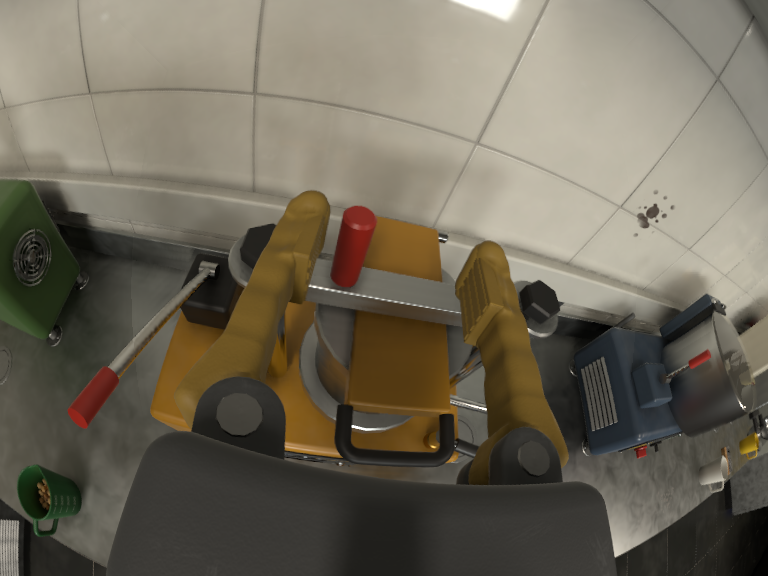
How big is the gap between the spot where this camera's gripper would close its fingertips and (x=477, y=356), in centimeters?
24.2

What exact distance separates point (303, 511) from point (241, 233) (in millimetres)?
537

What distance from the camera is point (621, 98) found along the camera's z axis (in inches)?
11.72

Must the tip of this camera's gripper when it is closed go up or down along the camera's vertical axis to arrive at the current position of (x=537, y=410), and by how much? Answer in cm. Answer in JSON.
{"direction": "down", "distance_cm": 5.1}

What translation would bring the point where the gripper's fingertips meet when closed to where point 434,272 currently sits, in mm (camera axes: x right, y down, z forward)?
(42, 3, 169)

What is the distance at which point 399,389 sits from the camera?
230mm

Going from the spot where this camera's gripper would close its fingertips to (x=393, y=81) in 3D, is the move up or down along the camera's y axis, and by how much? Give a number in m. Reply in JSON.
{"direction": "up", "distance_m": 0.230}

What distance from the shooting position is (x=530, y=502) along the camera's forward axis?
0.138 ft

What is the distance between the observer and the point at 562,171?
41.4 cm

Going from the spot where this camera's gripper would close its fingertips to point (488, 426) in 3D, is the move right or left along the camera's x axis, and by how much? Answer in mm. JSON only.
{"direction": "right", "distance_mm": 25}

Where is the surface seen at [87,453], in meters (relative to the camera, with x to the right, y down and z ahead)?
(-0.545, 0.304, 0.353)

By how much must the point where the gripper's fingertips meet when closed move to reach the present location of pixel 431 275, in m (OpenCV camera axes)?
(0.039, 0.006, 0.166)

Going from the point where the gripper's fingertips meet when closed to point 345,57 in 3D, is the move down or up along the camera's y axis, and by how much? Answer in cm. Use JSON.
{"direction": "up", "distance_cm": 25.1}

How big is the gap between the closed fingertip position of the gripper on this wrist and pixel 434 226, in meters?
0.41

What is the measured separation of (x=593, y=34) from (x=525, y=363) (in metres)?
0.41

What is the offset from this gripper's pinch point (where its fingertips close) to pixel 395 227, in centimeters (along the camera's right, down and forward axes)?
(0.6, -4.4, 19.1)

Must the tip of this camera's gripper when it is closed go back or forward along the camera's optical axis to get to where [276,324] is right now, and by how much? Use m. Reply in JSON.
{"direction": "back", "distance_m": 0.051}

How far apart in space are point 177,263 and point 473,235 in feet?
2.01

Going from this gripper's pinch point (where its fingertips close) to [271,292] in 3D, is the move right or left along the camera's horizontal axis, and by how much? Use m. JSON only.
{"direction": "left", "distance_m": 0.036}

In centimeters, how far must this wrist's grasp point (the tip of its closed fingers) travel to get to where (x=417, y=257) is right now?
17.7
